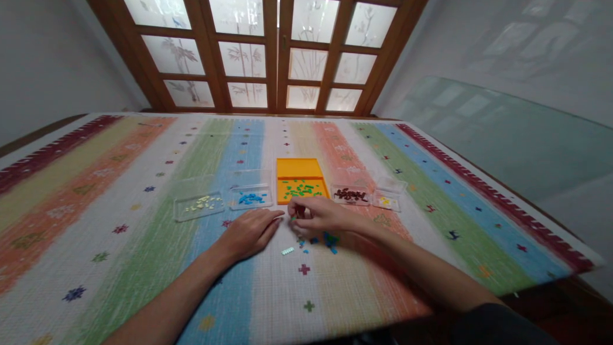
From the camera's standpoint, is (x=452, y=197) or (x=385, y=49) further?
(x=385, y=49)

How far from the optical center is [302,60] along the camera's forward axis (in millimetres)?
1714

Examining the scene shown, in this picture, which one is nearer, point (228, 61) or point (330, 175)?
point (330, 175)

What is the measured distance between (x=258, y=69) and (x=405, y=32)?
1.448m

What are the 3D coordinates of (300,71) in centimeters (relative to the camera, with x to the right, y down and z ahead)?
(-5.6, -142.2, 182.3)

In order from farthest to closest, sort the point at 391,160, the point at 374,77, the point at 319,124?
1. the point at 374,77
2. the point at 319,124
3. the point at 391,160

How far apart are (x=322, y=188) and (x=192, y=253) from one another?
32.3cm

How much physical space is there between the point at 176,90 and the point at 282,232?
228.1 centimetres

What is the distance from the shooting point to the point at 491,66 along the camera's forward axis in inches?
47.52

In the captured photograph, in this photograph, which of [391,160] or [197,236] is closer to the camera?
[197,236]

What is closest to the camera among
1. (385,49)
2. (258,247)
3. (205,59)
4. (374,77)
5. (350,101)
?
(258,247)

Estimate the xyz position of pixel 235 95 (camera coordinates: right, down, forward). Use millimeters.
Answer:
(-800, -1157, 1938)

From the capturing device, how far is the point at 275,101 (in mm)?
2077

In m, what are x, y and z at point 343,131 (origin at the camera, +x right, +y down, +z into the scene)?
(0.159, -0.236, 0.767)

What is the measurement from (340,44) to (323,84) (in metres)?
0.470

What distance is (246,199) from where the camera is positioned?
438 millimetres

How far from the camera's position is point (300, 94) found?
6.848 ft

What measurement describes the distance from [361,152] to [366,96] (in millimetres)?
1997

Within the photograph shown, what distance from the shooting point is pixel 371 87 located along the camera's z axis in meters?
2.109

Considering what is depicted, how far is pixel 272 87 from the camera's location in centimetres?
191.6

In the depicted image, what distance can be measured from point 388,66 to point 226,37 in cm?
163.1

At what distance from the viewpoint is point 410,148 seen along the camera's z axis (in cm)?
72.6

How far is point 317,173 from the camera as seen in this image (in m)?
0.527
